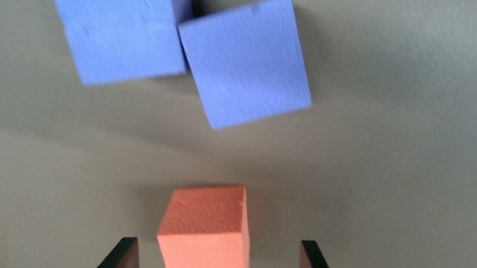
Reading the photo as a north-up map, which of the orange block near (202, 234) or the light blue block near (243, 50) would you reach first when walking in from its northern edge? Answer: the light blue block
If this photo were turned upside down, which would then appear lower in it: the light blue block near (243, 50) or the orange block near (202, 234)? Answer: the light blue block
